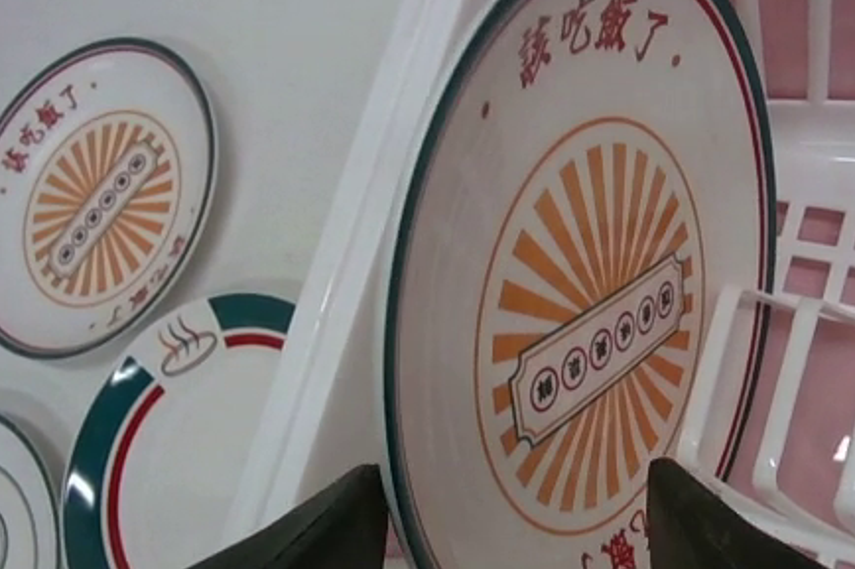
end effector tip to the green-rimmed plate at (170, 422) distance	282 mm.
